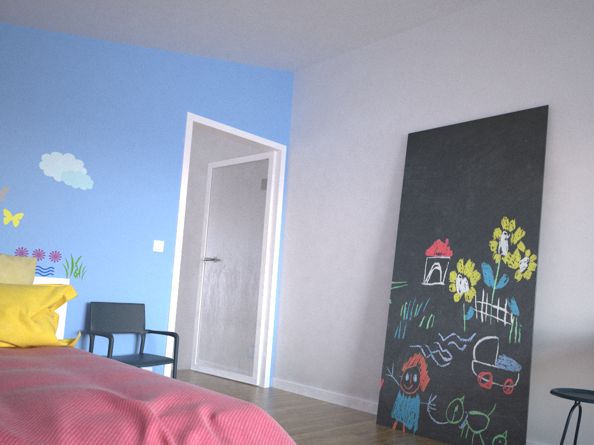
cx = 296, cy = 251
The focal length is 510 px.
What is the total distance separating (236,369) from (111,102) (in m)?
2.47

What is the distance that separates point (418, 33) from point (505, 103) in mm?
949

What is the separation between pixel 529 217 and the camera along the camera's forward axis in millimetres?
2940

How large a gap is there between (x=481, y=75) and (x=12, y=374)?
10.3 feet

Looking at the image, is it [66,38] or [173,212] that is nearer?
[66,38]

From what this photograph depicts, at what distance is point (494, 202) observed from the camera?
3.11 meters

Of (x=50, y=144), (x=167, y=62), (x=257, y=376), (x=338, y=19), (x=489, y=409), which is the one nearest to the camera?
(x=489, y=409)

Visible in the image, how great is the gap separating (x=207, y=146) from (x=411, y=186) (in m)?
2.77

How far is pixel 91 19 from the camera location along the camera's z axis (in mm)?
3091

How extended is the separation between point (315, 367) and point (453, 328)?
135 centimetres

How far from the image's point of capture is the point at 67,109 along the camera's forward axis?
10.7 ft

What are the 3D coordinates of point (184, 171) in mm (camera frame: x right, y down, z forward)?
(-846, -597, 3853)

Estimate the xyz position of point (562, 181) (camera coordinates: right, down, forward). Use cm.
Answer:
(151, -39, 293)

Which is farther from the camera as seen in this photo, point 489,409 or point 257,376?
point 257,376

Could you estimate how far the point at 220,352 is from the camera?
15.7 ft

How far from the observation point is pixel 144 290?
363 centimetres

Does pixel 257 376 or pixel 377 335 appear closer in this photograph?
pixel 377 335

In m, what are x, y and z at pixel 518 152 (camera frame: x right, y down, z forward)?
(1.32, -0.59, 3.07)

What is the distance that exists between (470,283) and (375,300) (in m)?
0.83

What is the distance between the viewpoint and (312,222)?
431cm

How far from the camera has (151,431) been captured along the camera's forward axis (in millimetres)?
1360

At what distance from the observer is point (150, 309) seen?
3657mm

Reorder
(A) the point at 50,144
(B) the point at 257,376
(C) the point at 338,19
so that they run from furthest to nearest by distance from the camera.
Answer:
(B) the point at 257,376, (C) the point at 338,19, (A) the point at 50,144
